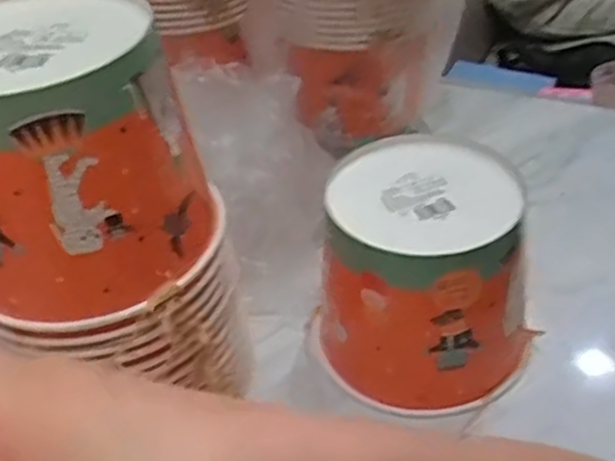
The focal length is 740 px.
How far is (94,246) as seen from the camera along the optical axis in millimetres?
384

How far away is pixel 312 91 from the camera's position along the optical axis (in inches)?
27.44

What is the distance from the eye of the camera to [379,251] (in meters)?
0.44

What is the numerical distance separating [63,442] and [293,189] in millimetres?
411

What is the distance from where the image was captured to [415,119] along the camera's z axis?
2.467ft

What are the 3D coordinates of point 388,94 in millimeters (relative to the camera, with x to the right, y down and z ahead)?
(77, -129, 699)

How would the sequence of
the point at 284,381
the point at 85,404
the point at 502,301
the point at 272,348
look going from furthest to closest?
the point at 272,348, the point at 284,381, the point at 502,301, the point at 85,404

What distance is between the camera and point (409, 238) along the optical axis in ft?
1.48

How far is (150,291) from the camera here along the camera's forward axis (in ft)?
1.33

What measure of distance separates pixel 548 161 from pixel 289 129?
32.6 cm

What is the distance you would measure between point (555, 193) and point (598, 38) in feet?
2.62

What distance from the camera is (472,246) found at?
17.00 inches

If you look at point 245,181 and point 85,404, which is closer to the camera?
point 85,404

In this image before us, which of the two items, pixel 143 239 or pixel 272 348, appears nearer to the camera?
pixel 143 239

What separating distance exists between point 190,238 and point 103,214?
6.2cm

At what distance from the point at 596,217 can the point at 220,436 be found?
1.766 feet

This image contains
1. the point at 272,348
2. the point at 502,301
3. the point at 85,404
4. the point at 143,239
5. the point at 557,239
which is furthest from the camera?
the point at 557,239

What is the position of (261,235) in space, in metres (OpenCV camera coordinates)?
(-0.036, 0.004, 0.574)

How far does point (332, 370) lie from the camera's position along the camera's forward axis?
0.53 meters

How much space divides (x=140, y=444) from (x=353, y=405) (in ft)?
1.10

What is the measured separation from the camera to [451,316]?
46.3 centimetres

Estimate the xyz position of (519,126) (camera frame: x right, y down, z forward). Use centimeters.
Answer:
(22.8, -11.2, 78.6)

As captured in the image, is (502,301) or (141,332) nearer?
(141,332)
